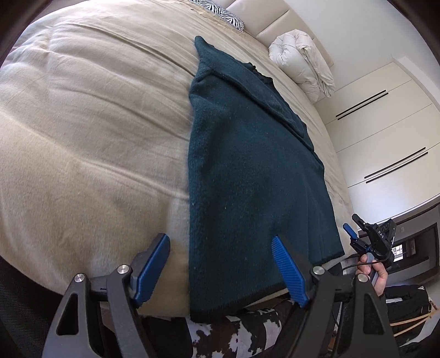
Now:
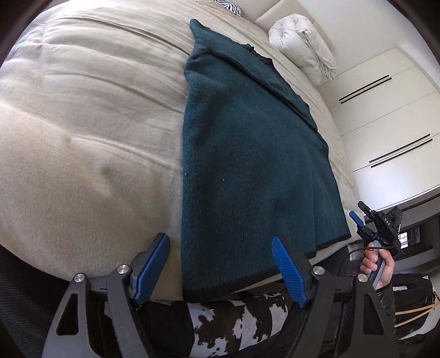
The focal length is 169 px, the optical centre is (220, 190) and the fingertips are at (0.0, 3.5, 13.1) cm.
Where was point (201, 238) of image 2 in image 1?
[207, 264]
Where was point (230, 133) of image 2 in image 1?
[232, 162]
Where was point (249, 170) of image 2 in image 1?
[249, 197]
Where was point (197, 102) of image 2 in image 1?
[201, 131]
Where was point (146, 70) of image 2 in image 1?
[152, 93]
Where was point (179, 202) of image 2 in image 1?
[186, 228]
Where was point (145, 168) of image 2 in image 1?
[153, 197]
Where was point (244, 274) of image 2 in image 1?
[244, 295]
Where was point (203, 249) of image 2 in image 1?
[208, 273]
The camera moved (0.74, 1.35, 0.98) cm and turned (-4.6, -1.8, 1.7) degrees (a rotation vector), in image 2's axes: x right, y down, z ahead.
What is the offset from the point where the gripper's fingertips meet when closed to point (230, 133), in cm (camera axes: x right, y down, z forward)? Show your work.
Same point in image 1: (232, 162)
Lens distortion: too large to triangulate
Depth by eye ≈ 17.7 cm
Right of the camera = (x − centre x) × depth ÷ focal length = (230 − 220) × 17.7 ÷ 169 = 1.0 cm
Down from the camera = (y − centre y) × depth ÷ focal length = (133 − 190) × 17.7 ÷ 169 = -6.0 cm
From the fingertips = (right, down, depth) − fingertips = (1.0, -6.0, 17.7) − (0.0, 3.5, 13.1) = (1.0, -9.5, 4.6) cm
Is that point where the fingertips would close? no
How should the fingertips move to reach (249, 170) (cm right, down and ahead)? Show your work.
Same point in image 1: (249, 197)
Lens distortion: too large to triangulate
Depth by eye ≈ 17.7 cm
Right of the camera = (x − centre x) × depth ÷ focal length = (249 − 220) × 17.7 ÷ 169 = 3.0 cm
Down from the camera = (y − centre y) × depth ÷ focal length = (170 − 190) × 17.7 ÷ 169 = -2.1 cm
From the fingertips = (right, down, depth) − fingertips = (3.0, -2.1, 17.7) − (0.0, 3.5, 13.1) = (3.0, -5.6, 4.6) cm
Is that point where the fingertips would close? no
